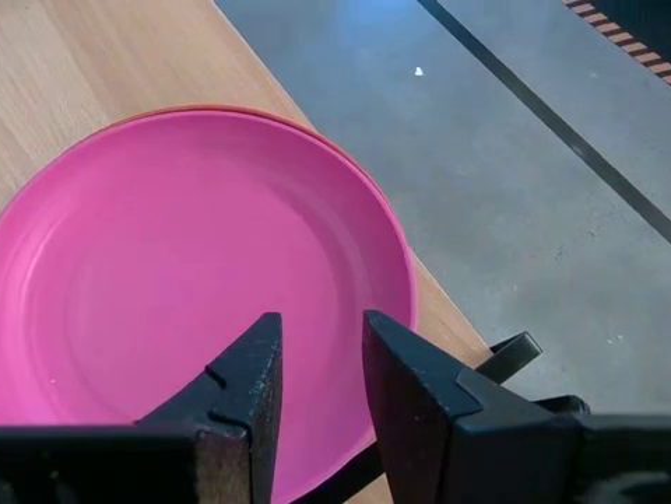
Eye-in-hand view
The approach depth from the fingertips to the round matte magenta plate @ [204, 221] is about 133 millimetres.
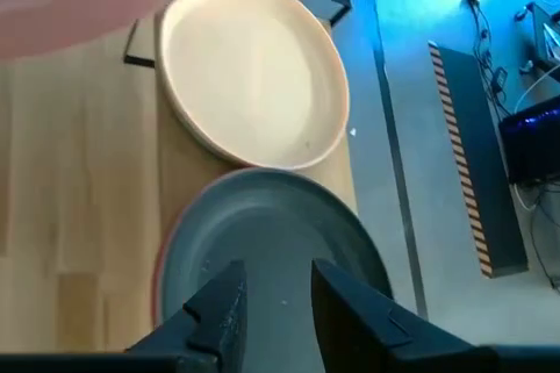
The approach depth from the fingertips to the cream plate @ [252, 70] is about 282 millimetres.
